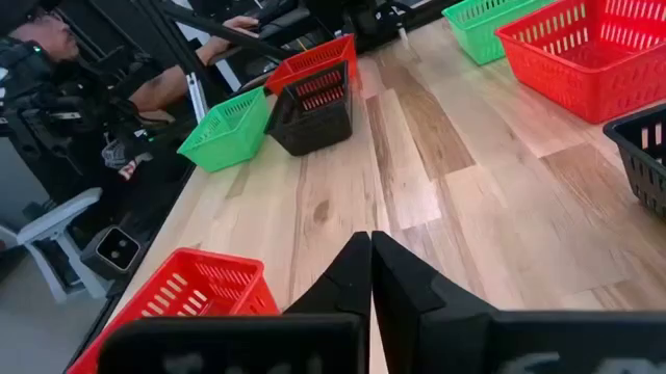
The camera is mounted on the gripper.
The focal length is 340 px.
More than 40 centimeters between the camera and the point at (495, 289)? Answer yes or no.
no
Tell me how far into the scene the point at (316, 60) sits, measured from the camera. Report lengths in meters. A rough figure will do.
~0.63 meters
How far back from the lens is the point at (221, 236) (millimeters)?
~383 millimeters
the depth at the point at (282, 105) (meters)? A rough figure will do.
~0.43 meters
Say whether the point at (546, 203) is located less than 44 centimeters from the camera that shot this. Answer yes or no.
yes
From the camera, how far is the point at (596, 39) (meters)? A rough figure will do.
~0.35 meters
